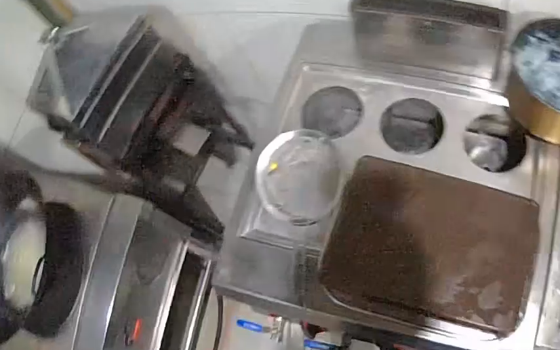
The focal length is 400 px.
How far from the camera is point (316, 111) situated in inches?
41.91

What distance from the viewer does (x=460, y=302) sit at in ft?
1.778

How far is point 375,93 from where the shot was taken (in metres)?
0.808

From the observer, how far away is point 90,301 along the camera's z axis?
103.2 centimetres

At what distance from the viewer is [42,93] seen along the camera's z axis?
1.009 m

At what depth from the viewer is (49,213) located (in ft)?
3.462

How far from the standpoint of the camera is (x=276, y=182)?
2.572 ft
